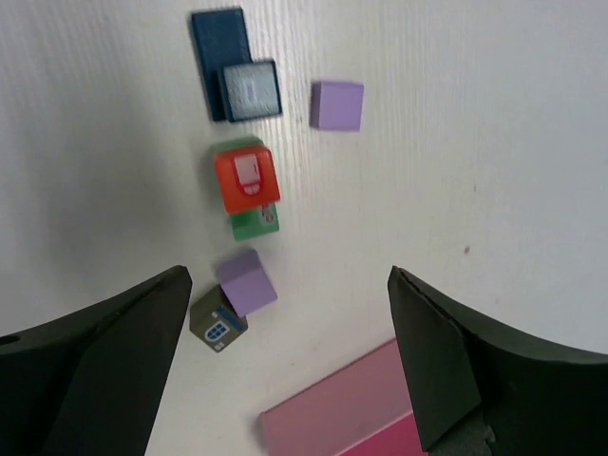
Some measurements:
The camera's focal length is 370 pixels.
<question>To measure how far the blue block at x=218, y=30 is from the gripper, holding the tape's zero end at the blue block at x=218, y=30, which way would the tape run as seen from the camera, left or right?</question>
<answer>Right.</answer>
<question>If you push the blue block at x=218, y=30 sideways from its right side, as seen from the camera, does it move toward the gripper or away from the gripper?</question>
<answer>Away from the gripper.</answer>
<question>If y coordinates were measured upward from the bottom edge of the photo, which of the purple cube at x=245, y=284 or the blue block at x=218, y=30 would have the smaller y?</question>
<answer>The purple cube.</answer>
